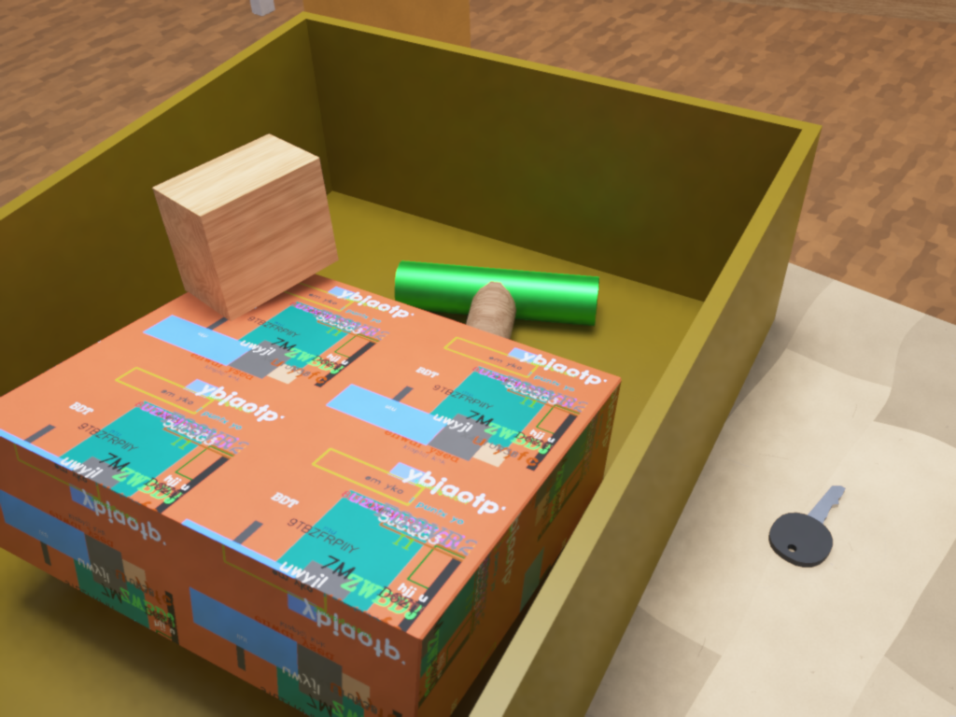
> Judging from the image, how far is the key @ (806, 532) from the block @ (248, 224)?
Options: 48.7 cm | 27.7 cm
27.7 cm
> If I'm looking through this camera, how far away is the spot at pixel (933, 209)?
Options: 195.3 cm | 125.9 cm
195.3 cm
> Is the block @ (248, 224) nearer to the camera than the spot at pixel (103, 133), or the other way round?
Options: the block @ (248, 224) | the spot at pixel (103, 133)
the block @ (248, 224)
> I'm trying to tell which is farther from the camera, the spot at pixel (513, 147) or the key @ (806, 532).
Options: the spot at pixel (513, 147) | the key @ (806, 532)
the spot at pixel (513, 147)
